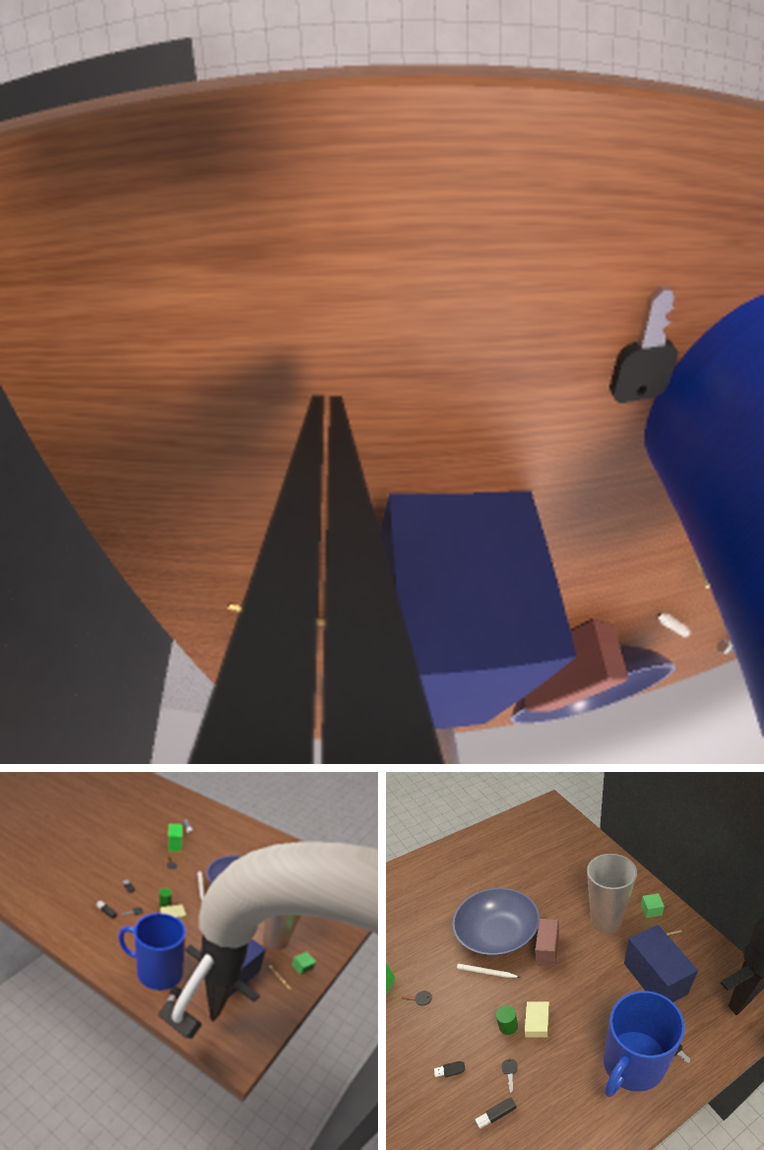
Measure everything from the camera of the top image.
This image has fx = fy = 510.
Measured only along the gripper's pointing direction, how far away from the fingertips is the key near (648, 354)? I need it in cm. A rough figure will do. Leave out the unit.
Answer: 2
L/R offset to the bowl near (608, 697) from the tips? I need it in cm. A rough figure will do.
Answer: right by 24
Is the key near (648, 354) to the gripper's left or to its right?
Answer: right
